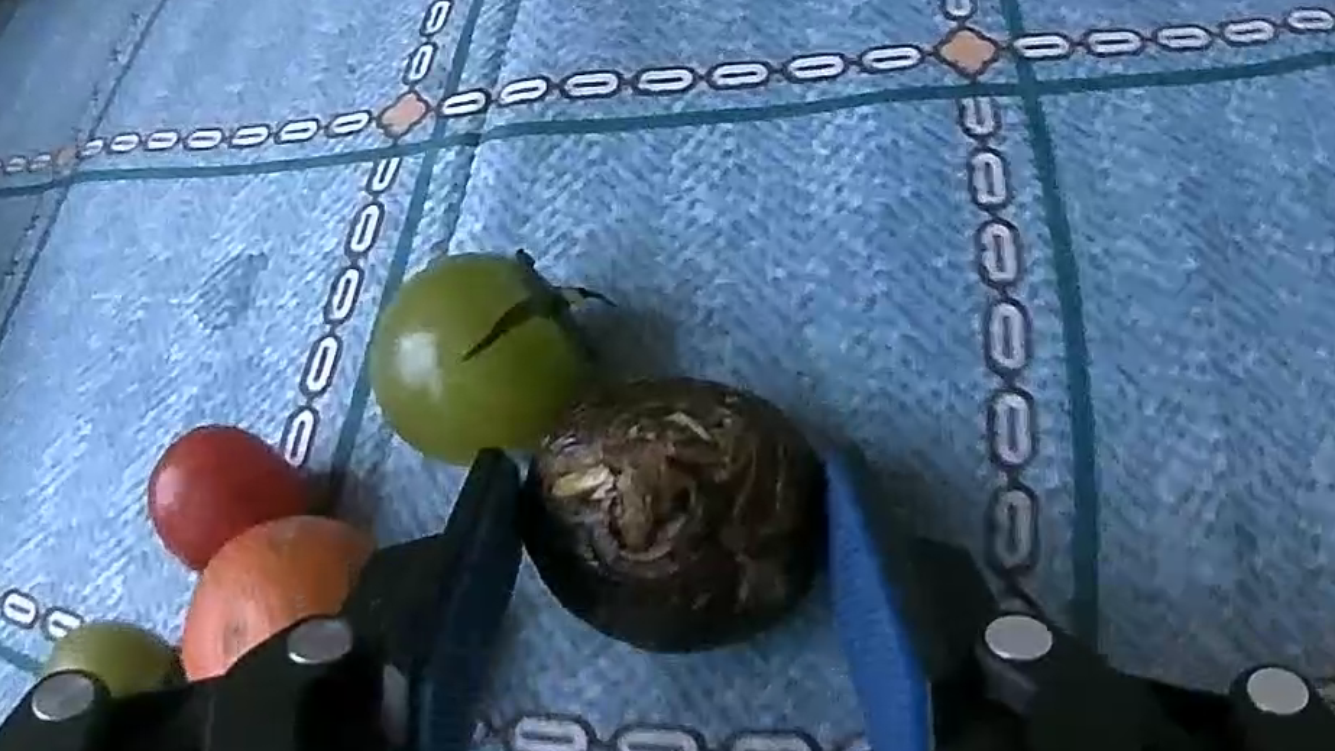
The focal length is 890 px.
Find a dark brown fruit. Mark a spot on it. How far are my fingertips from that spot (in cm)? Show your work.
Where the fingertips would meet: at (676, 490), depth ≈ 12.9 cm
Dark brown fruit: at (673, 525), depth ≈ 10.5 cm
Ahead = object depth - fingertip depth = 10.5 - 12.9 = -2.4 cm
Right of the fingertips ≈ -0.1 cm
Down from the fingertips ≈ -0.2 cm
Straight-line distance = √(ahead² + right² + down²) = √((-2.4)² + (-0.1)² + (-0.2)²) = 2.4 cm
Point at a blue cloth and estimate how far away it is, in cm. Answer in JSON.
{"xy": [1195, 107], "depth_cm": 14.8}
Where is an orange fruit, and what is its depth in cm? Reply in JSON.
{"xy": [287, 570], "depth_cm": 10.8}
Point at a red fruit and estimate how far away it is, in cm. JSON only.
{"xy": [223, 479], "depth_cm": 12.8}
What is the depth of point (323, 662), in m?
0.072
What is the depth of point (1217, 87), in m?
0.149
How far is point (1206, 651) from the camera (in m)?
0.099
